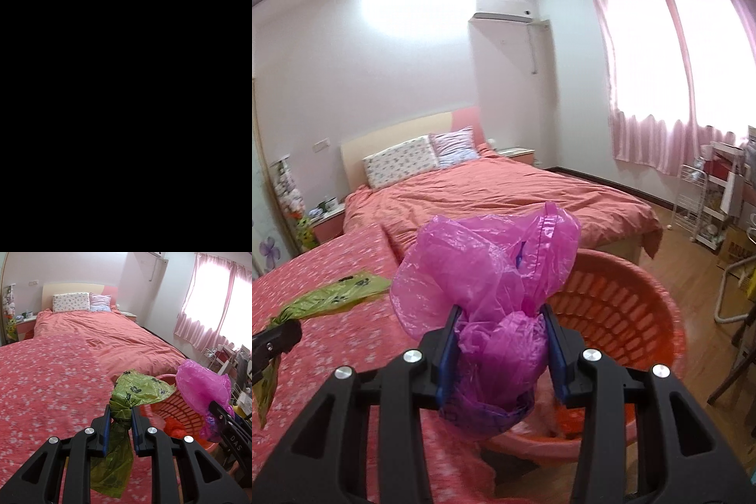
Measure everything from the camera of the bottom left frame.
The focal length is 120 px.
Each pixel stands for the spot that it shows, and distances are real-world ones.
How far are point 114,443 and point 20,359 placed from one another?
1.194 feet

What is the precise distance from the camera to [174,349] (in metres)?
1.257

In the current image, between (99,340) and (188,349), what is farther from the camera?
(188,349)

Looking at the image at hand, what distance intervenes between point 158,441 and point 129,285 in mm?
3008

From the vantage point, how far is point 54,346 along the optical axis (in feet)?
1.127

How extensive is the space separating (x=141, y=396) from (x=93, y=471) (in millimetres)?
91

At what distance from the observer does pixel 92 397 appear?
23.6 centimetres

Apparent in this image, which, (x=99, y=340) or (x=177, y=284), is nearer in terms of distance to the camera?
(x=99, y=340)

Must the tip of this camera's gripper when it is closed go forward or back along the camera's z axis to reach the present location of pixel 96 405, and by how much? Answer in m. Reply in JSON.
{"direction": "forward", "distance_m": 0.094}

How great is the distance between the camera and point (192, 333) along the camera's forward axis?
2.088 metres

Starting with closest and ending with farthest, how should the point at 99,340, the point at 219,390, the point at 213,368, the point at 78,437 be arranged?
the point at 78,437, the point at 219,390, the point at 99,340, the point at 213,368

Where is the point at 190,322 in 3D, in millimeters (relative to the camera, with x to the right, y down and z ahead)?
(1361, -1155, 2060)

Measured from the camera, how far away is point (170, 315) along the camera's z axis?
7.936 ft

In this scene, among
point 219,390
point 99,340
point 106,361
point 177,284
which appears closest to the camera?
point 219,390

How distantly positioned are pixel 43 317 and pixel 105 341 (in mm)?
1193

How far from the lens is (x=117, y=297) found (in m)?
2.242

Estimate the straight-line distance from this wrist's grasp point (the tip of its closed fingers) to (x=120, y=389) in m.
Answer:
0.023

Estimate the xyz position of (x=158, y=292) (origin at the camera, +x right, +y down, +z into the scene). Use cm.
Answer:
(87.4, -223.4, 246.0)

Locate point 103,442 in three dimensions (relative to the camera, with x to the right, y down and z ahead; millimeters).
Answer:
(-14, 41, 67)

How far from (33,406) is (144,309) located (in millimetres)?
3312

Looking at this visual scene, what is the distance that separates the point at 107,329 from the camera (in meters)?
1.316

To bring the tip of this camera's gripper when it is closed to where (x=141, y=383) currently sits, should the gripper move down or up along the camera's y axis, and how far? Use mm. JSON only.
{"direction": "up", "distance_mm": 29}

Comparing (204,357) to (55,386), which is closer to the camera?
(55,386)

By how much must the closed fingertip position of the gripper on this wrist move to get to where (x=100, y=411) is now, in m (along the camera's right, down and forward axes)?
(-0.043, 0.028, 0.086)

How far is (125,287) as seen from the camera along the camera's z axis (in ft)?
7.039

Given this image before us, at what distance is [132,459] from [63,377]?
0.768 ft

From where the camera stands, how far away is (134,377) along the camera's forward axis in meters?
0.155
